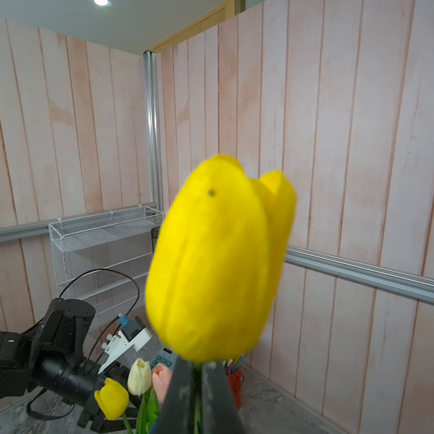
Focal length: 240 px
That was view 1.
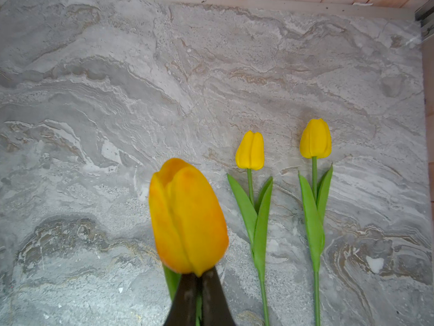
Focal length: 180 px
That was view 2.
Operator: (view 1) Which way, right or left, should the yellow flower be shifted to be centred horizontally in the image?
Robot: right
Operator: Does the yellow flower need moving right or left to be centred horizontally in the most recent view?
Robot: left
